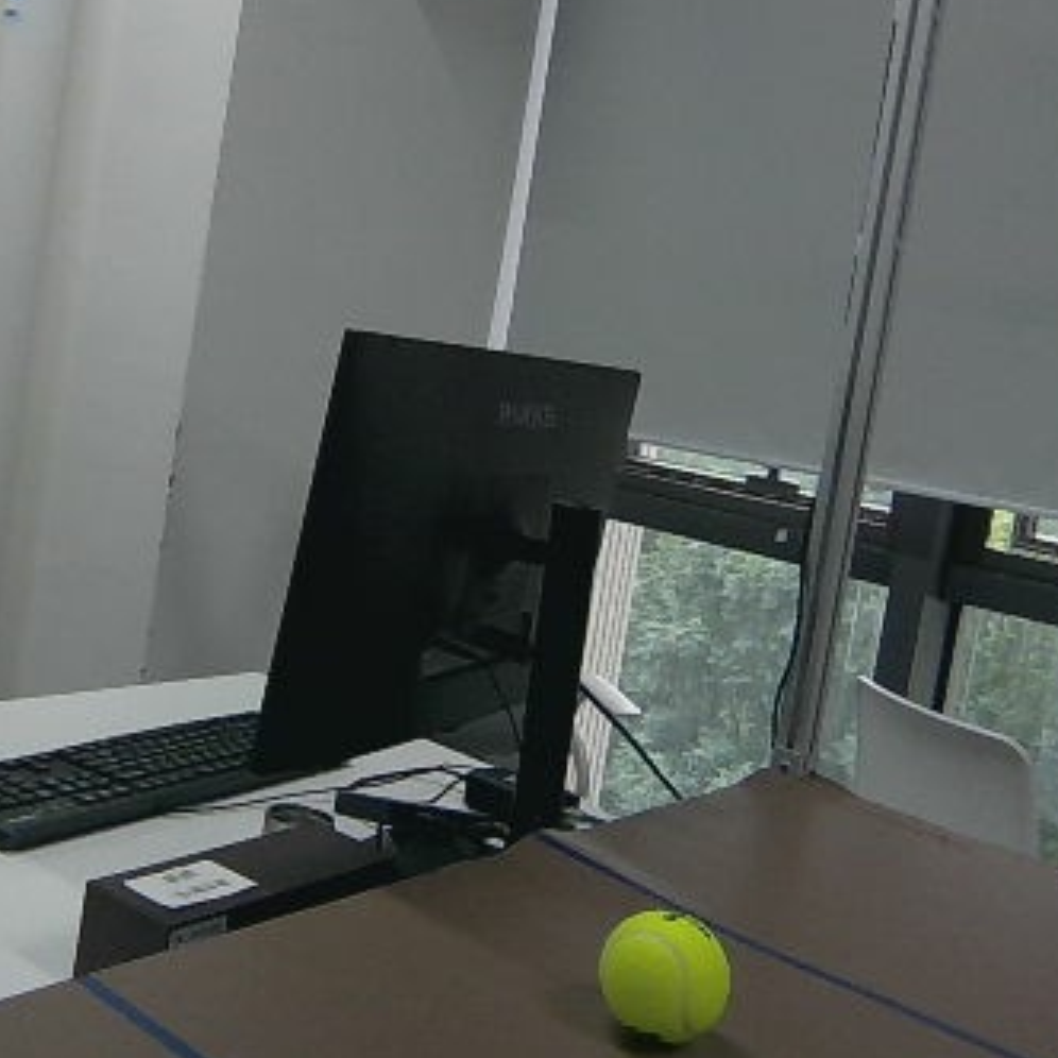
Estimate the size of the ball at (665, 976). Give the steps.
True size: about 6.9 cm
Edge pixels: (600, 976), (731, 976)
Size in the image = 731 - 600 = 131 px
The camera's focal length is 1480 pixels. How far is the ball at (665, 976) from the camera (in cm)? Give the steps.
Distance = focal length * true size / size in the image = 1480 * 6.9 / 131 = 78.0 cm
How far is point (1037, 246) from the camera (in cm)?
229.3
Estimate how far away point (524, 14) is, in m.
2.886
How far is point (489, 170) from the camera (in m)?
2.871
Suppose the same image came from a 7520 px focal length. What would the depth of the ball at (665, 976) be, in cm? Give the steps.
Distance = focal length * true size / size in the image = 7520 * 6.9 / 131 = 396.1 cm
